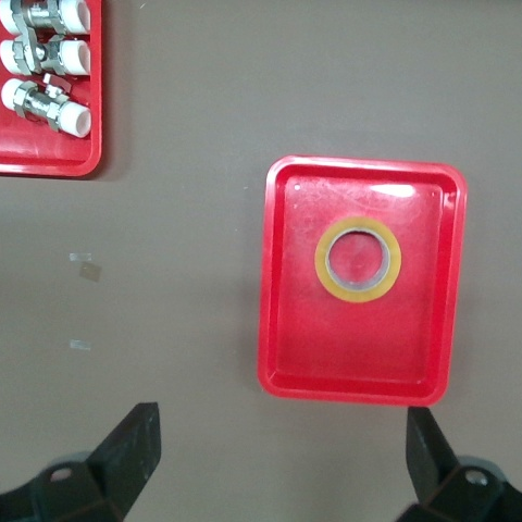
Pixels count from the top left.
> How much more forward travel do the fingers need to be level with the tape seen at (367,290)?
Around 37.5 centimeters forward.
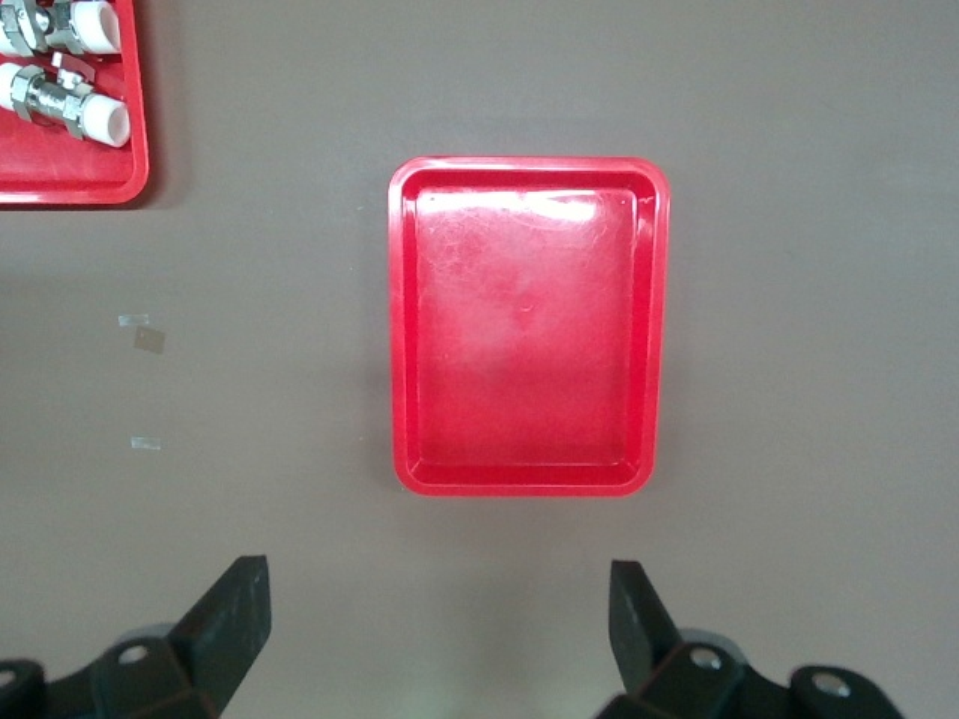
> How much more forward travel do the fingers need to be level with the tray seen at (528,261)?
Around 42.9 centimeters forward.
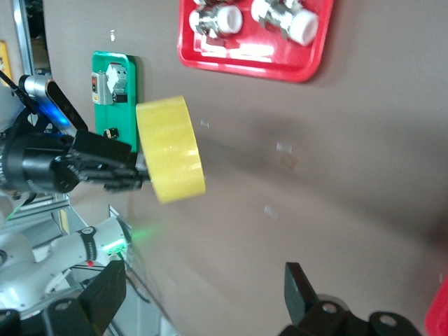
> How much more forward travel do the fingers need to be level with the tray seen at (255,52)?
Around 33.5 centimeters forward.
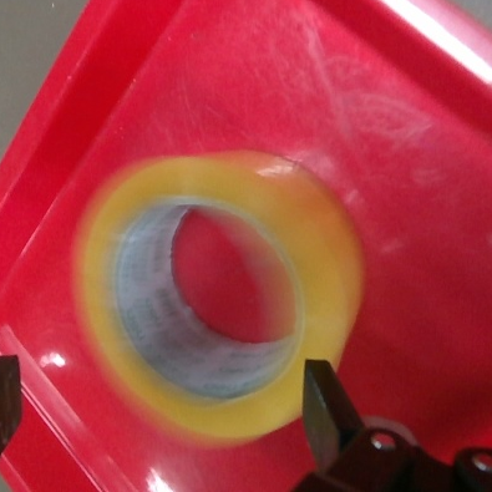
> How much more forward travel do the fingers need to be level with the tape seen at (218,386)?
Around 2.9 centimeters forward.
